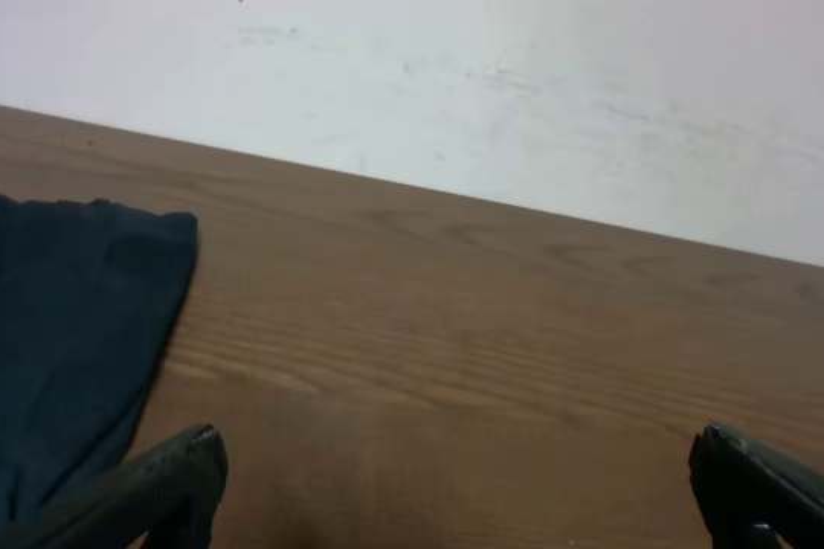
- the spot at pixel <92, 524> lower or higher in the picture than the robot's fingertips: lower
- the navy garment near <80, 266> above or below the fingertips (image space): above
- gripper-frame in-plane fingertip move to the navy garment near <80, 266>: 26.4 centimeters to the left, 7.1 centimeters down
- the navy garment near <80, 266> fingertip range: 36.1 centimeters
